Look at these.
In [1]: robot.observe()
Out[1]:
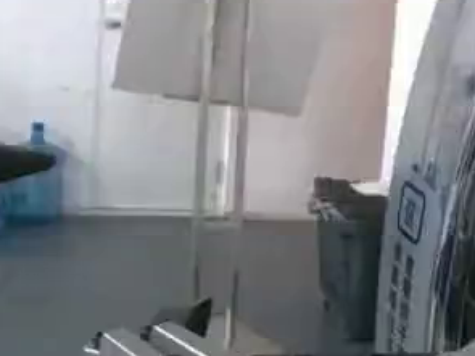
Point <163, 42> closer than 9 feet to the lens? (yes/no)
yes
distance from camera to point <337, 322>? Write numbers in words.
six feet
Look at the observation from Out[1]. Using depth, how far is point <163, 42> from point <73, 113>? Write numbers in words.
seven feet
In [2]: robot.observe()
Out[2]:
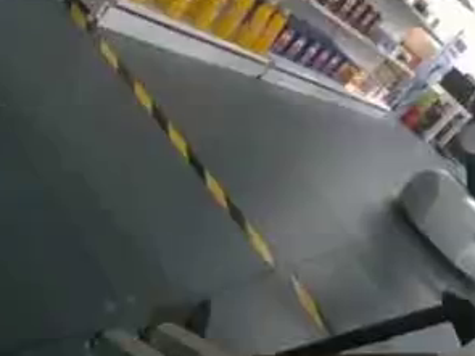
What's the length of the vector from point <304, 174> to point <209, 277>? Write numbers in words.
three feet
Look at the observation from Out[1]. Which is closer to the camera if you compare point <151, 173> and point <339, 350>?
point <339, 350>
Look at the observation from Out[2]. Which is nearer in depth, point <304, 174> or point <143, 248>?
point <143, 248>
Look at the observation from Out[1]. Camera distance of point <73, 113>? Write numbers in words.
eleven feet
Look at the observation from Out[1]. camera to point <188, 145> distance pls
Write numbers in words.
eleven feet
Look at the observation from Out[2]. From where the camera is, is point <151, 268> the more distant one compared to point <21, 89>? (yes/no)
no
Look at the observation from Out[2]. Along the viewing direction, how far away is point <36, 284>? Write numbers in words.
three feet
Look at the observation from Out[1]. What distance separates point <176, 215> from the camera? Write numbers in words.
eleven feet
